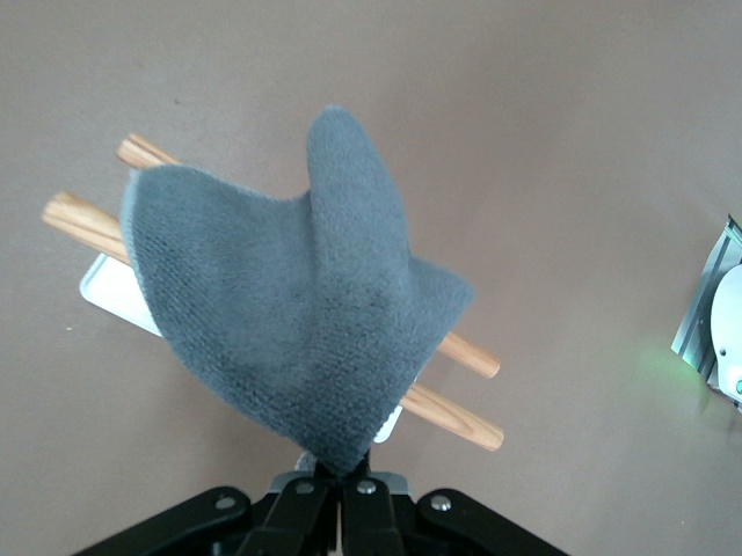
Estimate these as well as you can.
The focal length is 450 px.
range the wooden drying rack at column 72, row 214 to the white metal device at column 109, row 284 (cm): 13.3
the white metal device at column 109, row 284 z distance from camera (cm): 27.7
